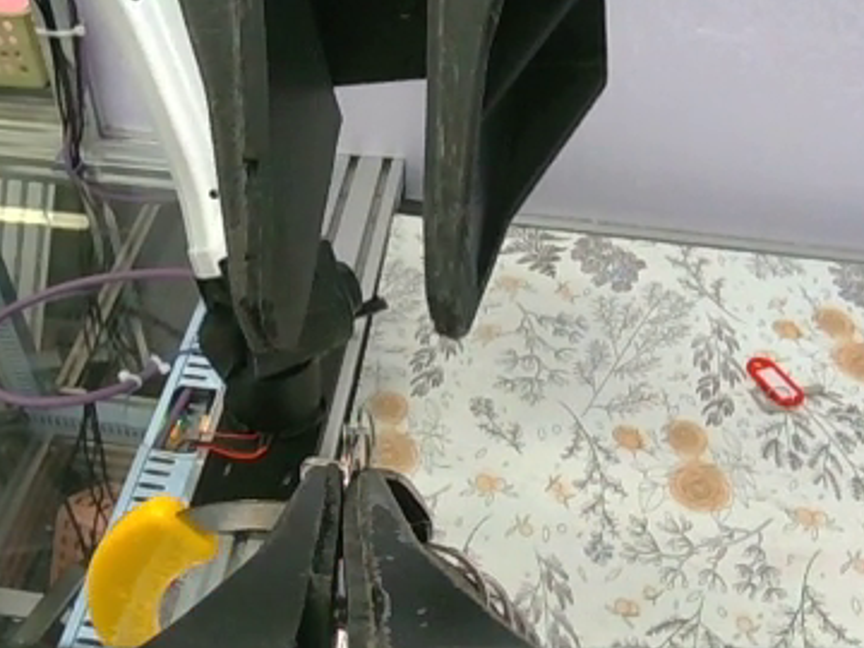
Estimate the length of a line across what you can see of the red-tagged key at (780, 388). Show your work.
True span ≈ 4.5 cm
Opposite edges: (751, 359), (797, 405)
Span in pixels = √((797 − 751)² + (405 − 359)²) = 65 px
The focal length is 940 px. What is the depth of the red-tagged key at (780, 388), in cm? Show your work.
Depth = focal length × true span ÷ span in pixels = 940 × 4.5 ÷ 65 = 65.1 cm
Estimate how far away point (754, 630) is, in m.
0.539
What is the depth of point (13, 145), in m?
0.871
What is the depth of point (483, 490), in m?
0.605
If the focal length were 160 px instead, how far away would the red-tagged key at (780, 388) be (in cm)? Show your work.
Depth = focal length × true span ÷ span in pixels = 160 × 4.5 ÷ 65 = 11.1 cm
